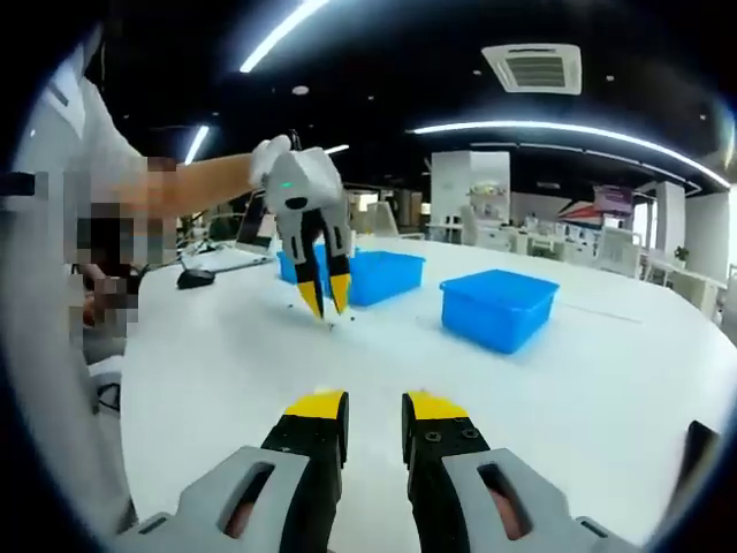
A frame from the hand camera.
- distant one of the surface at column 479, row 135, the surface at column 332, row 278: The surface at column 479, row 135.
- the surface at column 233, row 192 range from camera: 11.7in.
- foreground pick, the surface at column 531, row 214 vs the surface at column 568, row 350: The surface at column 568, row 350.
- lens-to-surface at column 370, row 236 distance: 52.3in.
